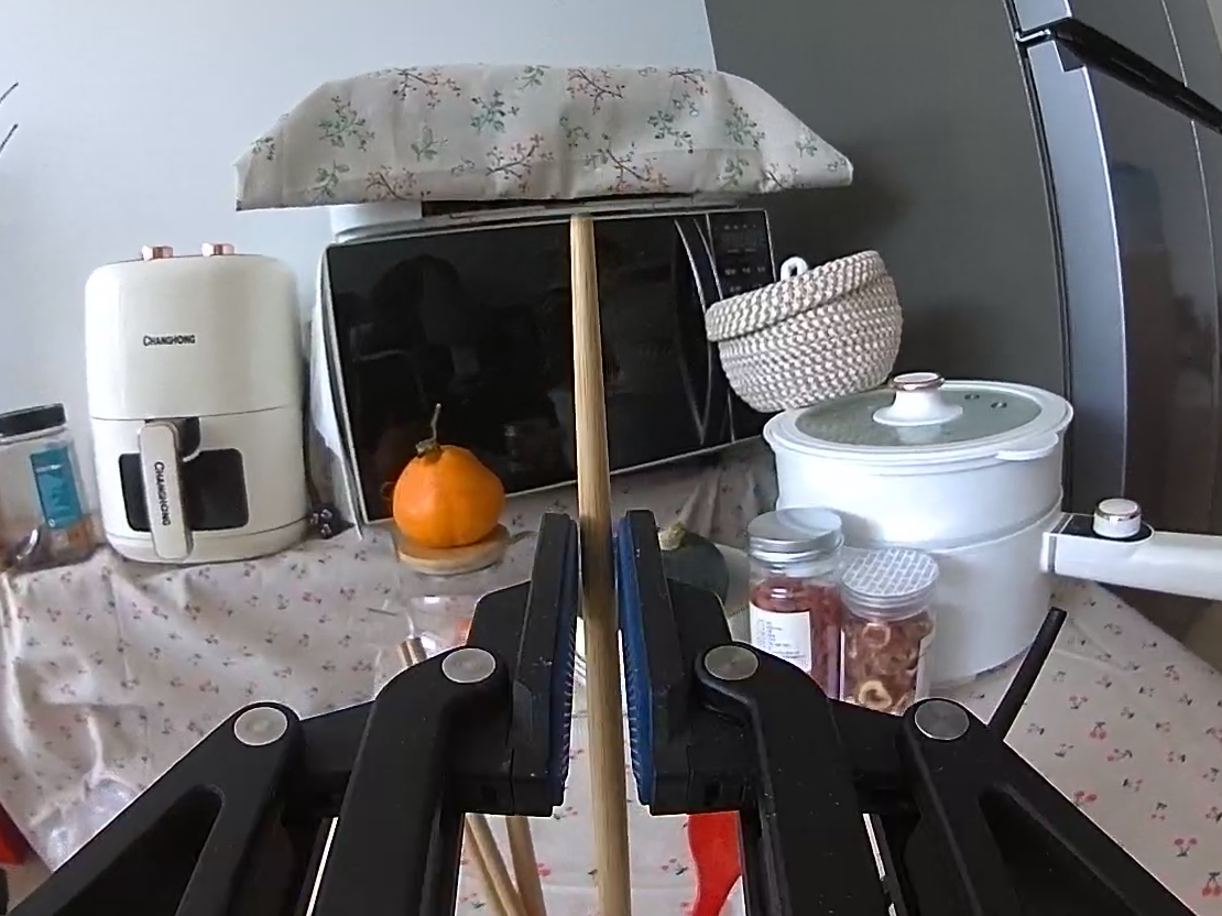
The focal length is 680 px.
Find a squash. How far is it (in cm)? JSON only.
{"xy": [445, 497], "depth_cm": 44.5}
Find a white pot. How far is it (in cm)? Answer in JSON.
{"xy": [947, 467], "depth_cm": 35.6}
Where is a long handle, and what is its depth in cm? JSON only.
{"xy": [586, 323], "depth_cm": 14.1}
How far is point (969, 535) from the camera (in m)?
0.359
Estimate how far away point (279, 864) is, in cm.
5.2
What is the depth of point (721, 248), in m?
0.662
